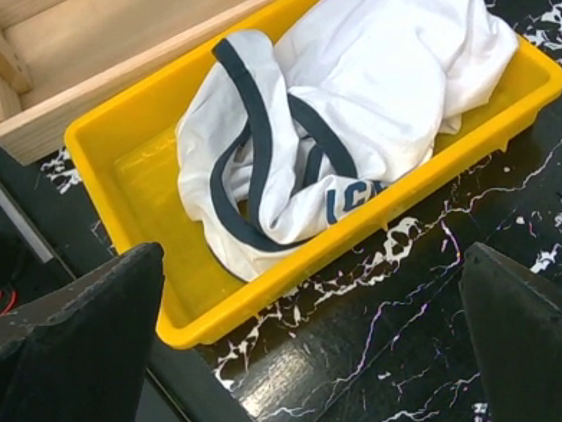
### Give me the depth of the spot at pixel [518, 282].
I'd estimate 4 inches.

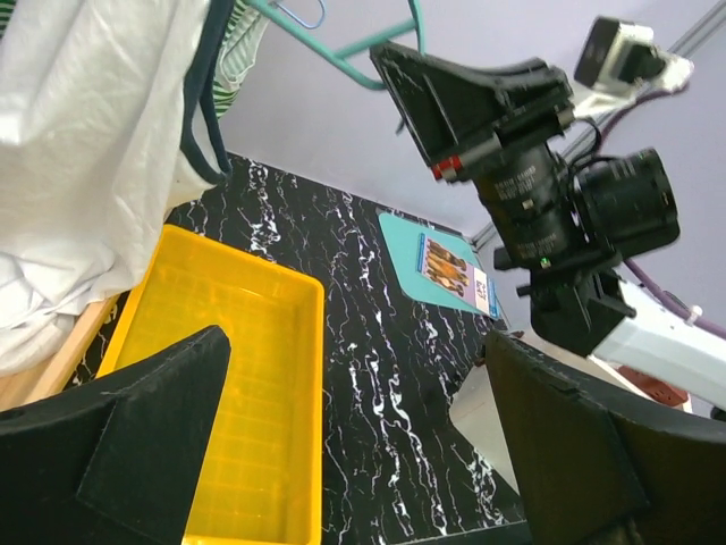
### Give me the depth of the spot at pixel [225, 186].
I'd estimate 31 inches.

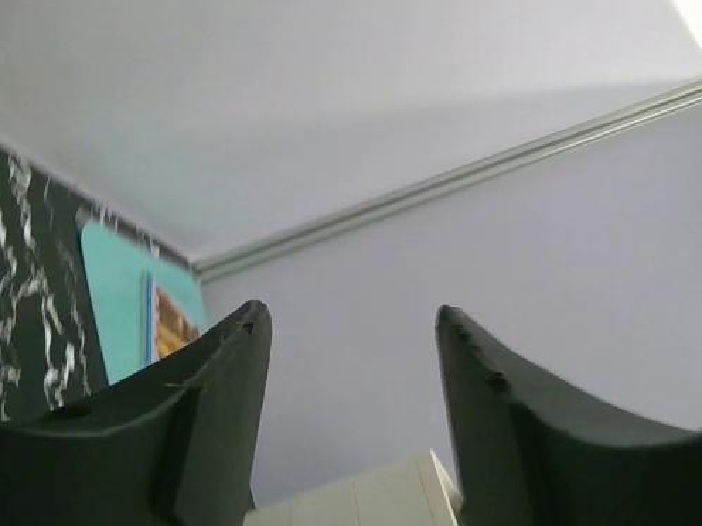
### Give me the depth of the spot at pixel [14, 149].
I'd estimate 19 inches.

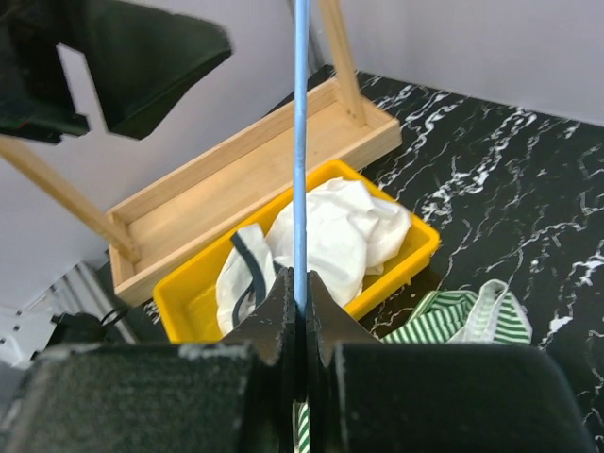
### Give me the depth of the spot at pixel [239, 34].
I'd estimate 31 inches.

